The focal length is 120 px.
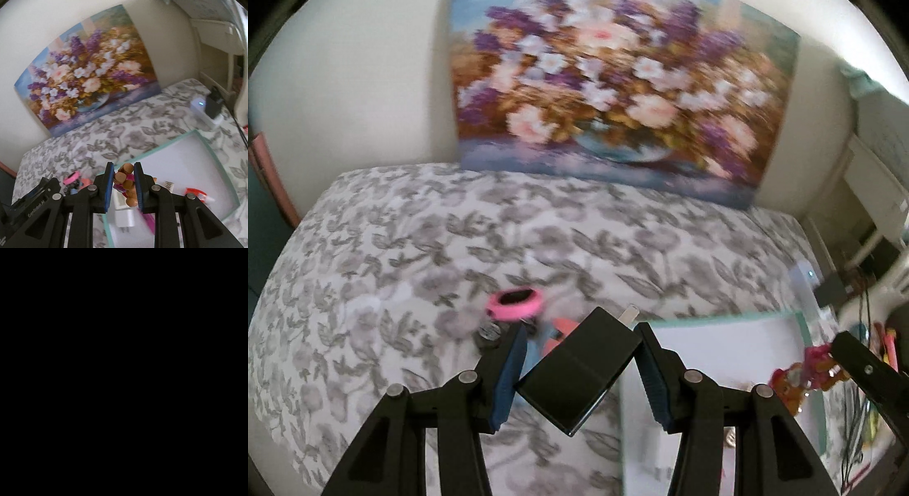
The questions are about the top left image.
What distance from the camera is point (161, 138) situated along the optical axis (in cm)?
32.1

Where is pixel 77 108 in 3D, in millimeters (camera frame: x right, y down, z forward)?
(-201, -71, 482)

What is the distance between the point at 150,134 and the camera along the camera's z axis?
347mm

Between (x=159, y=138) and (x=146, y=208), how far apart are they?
0.919 ft

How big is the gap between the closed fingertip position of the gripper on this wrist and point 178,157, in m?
0.20

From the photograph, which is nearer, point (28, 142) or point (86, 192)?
point (86, 192)

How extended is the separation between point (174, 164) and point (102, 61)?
1.305 feet

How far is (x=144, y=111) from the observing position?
421 mm

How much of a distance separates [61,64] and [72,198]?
1.503 ft

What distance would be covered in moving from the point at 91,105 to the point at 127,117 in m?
0.17

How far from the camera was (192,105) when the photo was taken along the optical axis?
323 mm

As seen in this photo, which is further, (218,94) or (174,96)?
(174,96)

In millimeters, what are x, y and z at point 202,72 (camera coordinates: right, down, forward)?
(385, -265, 441)

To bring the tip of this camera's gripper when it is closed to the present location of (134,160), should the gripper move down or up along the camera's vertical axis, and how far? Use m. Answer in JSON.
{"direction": "down", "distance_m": 0.044}

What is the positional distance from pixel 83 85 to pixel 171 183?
435 millimetres

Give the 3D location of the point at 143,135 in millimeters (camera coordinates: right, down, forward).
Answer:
(61, 33, 355)

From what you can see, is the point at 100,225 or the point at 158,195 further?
the point at 100,225

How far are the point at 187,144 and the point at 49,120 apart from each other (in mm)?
599

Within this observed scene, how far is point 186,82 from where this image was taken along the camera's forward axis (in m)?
0.44

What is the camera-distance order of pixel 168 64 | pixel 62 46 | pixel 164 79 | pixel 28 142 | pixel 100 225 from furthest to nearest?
pixel 28 142
pixel 164 79
pixel 168 64
pixel 62 46
pixel 100 225

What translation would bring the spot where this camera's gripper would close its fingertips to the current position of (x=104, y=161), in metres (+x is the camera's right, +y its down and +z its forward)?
(-0.059, 0.066, 0.222)

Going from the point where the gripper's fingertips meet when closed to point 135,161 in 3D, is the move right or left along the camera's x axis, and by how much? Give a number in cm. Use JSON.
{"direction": "right", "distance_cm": 3.0}

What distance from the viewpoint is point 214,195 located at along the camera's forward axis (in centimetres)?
16.1

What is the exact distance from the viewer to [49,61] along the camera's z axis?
1.131 ft

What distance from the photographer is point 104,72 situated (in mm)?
399

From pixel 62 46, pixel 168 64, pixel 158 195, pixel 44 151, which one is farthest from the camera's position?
pixel 44 151

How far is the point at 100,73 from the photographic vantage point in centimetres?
40.2
